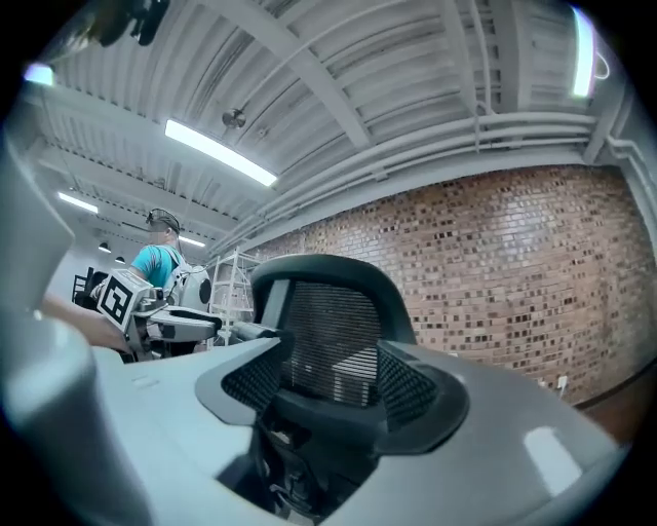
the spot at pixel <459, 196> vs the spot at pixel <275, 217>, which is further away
The spot at pixel <275, 217> is further away.
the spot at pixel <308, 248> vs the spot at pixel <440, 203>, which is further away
The spot at pixel <308, 248> is further away.
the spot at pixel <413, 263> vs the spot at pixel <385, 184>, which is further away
The spot at pixel <385, 184> is further away.
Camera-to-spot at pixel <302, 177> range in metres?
Approximately 2.10 m.
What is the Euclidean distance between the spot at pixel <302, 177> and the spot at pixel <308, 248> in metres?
1.06 m
